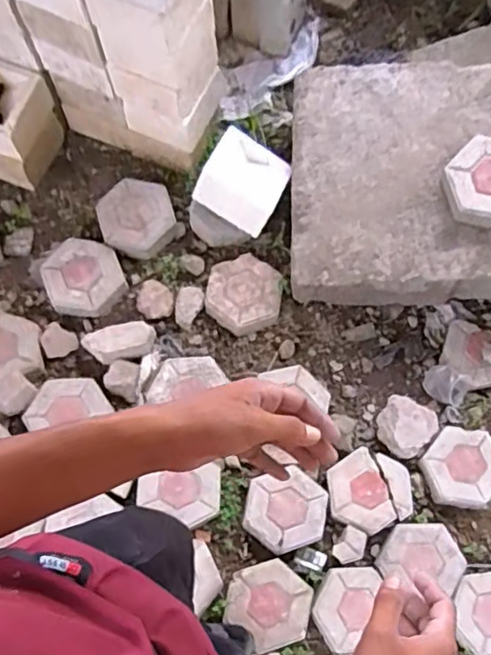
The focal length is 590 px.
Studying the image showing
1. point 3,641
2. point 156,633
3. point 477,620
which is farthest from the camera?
point 477,620

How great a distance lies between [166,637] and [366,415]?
3.964ft

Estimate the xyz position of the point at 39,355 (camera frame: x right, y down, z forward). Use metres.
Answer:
(-0.526, 0.090, 1.583)

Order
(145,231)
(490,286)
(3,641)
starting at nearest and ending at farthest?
(3,641)
(490,286)
(145,231)

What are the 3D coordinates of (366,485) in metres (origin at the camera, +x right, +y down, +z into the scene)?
(0.304, 0.401, 1.428)

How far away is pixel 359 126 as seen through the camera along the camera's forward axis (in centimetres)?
168.0

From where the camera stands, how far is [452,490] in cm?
140.0

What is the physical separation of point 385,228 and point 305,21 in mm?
879

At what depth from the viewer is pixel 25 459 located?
0.41 meters

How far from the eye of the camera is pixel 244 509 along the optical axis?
1.43 meters

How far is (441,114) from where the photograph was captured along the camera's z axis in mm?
1645

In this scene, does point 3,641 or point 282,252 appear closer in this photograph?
point 3,641

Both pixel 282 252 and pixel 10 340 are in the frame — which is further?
pixel 282 252

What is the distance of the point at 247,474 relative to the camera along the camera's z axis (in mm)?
1471

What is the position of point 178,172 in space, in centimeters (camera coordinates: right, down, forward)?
(-18.2, -41.1, 183.6)

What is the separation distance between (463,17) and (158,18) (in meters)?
1.13

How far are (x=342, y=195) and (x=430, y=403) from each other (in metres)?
0.59

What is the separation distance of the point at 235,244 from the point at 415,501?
861 mm

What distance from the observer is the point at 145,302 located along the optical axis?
5.488ft

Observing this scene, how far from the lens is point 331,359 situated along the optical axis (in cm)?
163.8

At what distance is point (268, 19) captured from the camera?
198.3cm

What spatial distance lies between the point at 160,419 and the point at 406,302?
1289 mm
